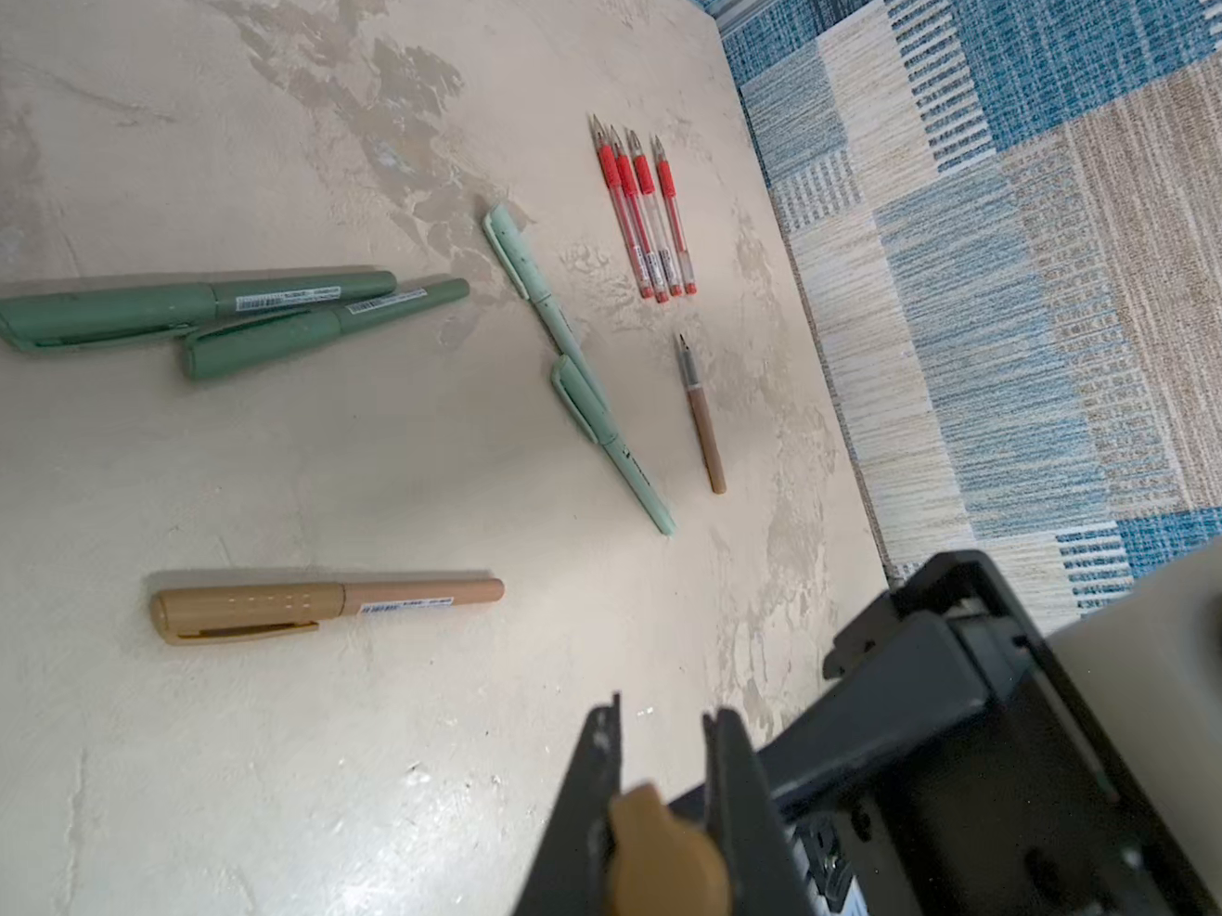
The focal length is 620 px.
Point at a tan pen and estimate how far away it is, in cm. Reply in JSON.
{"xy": [217, 613], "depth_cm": 20.7}
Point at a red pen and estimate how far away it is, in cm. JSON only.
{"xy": [662, 165], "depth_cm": 55.5}
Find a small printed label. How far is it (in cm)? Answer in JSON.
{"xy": [298, 297], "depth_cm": 25.7}
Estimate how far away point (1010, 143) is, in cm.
68.4
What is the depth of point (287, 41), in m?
0.295
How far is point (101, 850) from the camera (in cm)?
18.1
